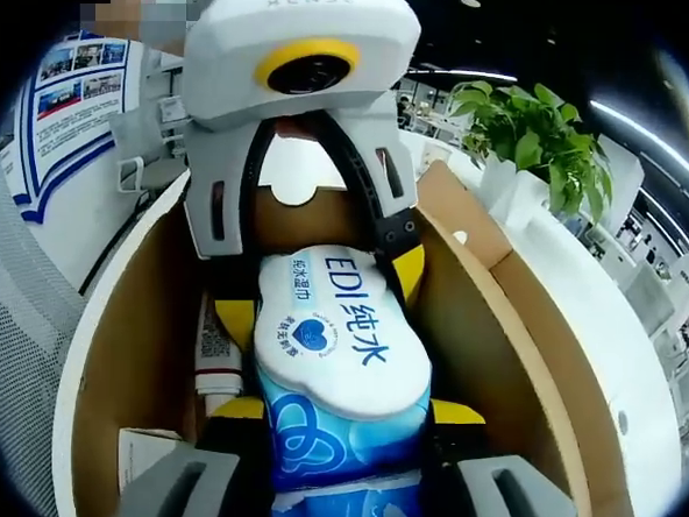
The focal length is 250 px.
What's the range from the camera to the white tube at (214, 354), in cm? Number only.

11.2

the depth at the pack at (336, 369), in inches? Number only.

3.3

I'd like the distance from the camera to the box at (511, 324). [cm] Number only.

8.6

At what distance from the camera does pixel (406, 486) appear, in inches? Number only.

2.3

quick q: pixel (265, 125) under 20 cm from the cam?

Yes.

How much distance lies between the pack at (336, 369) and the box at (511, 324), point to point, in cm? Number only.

7.7

